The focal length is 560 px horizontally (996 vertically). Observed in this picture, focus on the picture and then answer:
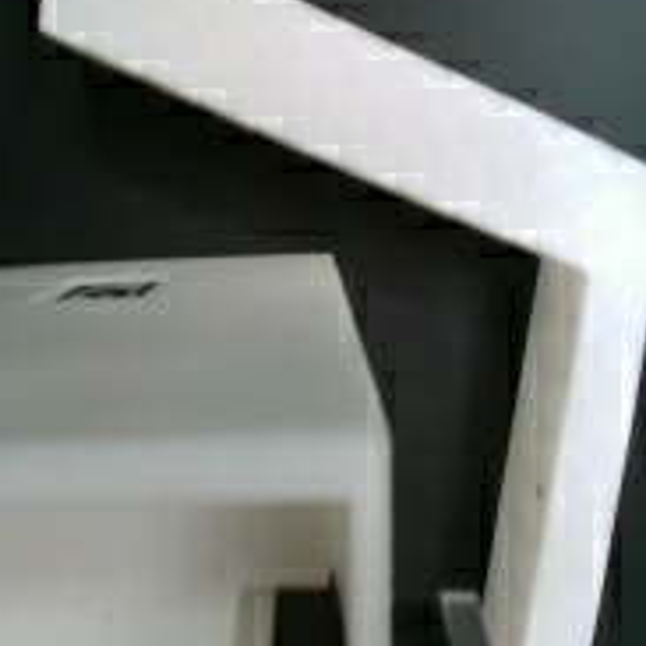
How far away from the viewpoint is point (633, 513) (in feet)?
0.643

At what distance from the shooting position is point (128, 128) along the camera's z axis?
17.4 centimetres

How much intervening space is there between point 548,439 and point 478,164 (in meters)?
0.052

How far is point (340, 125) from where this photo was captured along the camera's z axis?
0.150m

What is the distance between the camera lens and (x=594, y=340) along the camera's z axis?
159 millimetres

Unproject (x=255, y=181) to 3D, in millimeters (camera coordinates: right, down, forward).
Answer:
(-21, -25, 178)

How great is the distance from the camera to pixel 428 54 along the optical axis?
0.179 meters

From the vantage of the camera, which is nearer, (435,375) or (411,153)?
(411,153)

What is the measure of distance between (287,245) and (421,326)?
47 mm

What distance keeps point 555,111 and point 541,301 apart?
1.38 inches

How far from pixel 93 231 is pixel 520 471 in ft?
0.467

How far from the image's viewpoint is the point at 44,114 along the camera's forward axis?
171 millimetres

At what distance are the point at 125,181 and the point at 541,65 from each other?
13.4 centimetres

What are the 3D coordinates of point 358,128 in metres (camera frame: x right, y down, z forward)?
(0.009, -0.029, 0.150)

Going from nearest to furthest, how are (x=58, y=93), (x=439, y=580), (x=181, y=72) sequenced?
(x=181, y=72), (x=58, y=93), (x=439, y=580)

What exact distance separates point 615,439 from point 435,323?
5.6 cm

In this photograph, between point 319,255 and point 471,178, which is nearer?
point 471,178

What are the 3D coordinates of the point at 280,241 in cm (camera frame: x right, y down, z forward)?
(-1.4, -1.5, 18.0)

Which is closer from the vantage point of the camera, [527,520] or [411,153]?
[411,153]

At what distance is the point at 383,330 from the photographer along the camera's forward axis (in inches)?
7.27

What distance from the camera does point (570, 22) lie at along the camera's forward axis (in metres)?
0.181

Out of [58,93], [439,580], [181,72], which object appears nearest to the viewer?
[181,72]

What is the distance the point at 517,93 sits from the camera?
182 mm
